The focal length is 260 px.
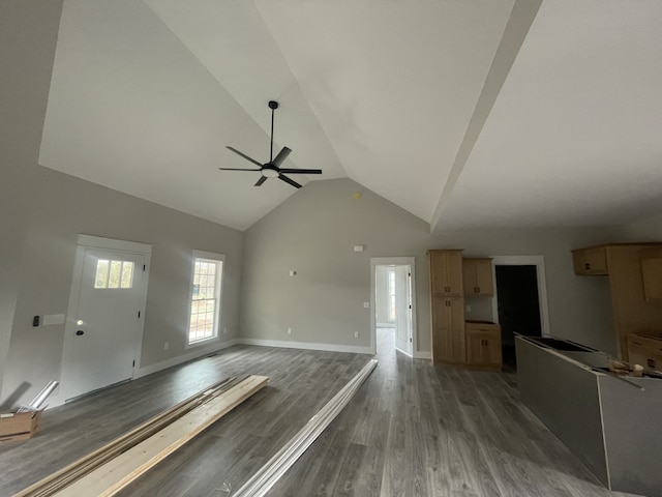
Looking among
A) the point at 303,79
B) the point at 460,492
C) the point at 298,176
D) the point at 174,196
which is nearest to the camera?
the point at 460,492

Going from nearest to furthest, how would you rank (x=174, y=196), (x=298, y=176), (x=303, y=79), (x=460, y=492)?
(x=460, y=492), (x=303, y=79), (x=174, y=196), (x=298, y=176)

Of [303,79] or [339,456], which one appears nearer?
[339,456]

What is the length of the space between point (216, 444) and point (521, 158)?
3.99m

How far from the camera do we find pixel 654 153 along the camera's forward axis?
7.26 ft

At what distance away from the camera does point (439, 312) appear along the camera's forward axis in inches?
201

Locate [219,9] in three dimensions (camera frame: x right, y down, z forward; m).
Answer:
(-1.00, -2.15, 2.33)

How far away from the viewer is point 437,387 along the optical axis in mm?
3982

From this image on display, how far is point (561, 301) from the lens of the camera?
5.06 metres

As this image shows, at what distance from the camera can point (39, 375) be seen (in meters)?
3.05

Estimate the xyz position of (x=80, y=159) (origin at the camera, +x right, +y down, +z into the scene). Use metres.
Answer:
(-3.20, -1.13, 3.29)

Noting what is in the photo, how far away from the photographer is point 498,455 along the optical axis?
2.42 metres

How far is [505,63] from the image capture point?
1493mm

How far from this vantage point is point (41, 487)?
1.84 m

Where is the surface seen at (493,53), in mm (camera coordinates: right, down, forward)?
(1057, -1265, 1675)

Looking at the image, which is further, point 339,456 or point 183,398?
point 183,398

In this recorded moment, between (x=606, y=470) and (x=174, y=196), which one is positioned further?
(x=174, y=196)

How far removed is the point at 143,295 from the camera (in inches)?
171

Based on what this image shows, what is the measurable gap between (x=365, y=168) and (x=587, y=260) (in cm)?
436

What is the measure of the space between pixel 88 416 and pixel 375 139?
4.87 metres

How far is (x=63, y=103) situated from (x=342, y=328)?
224 inches

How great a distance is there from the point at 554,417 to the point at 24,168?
461 centimetres

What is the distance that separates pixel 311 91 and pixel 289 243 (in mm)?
4047
